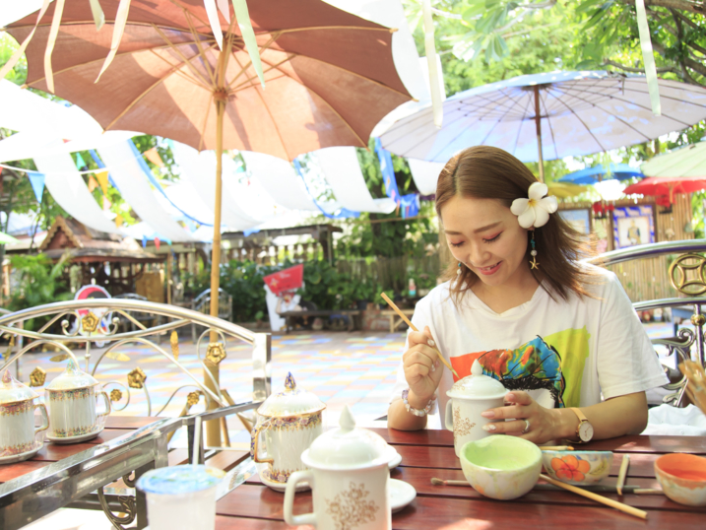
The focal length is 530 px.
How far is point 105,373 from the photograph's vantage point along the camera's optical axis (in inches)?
260

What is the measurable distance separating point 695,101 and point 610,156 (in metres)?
8.50

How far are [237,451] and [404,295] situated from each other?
8.66 metres

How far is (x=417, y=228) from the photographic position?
11.8m

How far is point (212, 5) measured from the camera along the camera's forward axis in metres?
0.95

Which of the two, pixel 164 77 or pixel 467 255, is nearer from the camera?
pixel 467 255

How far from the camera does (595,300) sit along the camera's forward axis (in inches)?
58.8

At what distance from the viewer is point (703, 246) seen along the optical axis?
1.97 metres

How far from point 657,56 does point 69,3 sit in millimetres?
3906

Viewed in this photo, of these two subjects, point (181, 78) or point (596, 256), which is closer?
point (596, 256)

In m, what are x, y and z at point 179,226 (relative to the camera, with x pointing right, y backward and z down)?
(-3.03, -9.19, -0.68)

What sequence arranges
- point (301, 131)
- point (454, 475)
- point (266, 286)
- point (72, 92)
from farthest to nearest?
point (266, 286) > point (301, 131) > point (72, 92) > point (454, 475)

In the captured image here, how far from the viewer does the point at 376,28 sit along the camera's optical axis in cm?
242

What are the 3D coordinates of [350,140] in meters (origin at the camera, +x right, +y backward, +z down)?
(-0.02, -3.62, -0.85)

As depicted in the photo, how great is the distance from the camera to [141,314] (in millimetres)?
9784

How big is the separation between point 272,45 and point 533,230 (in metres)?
1.96

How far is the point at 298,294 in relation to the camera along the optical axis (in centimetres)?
1055

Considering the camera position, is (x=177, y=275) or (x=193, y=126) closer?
(x=193, y=126)

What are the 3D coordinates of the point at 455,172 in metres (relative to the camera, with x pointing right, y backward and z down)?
(0.28, -1.44, -0.25)

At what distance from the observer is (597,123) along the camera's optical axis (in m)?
4.01

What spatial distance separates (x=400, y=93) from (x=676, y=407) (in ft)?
6.77

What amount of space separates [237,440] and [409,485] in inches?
120

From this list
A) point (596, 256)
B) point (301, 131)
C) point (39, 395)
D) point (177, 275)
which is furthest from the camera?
point (177, 275)
